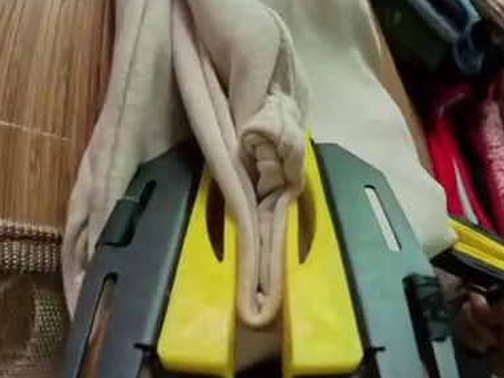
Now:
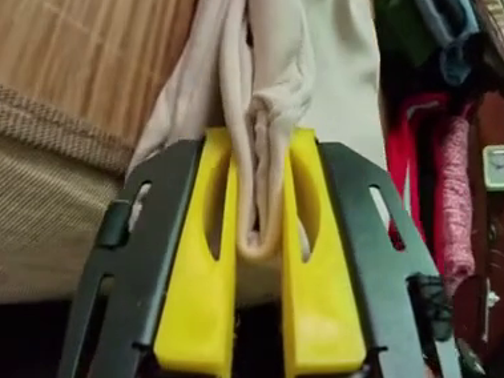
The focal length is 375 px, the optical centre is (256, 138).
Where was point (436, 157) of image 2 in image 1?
[477, 145]
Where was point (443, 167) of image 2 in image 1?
[486, 151]
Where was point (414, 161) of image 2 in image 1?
[458, 155]
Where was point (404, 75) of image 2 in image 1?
[426, 79]
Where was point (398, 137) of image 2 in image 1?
[436, 138]
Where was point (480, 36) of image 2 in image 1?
[483, 22]
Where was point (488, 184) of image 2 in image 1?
out of view
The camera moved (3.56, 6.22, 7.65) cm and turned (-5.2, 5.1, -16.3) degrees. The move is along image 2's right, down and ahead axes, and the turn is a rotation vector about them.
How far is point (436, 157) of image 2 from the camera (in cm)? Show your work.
In image 1: (477, 145)
Lens distortion: too large to triangulate
Estimated depth ≈ 125.0 cm
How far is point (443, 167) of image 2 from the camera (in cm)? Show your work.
In image 1: (486, 151)
Lens distortion: too large to triangulate
Estimated depth ≈ 121.8 cm
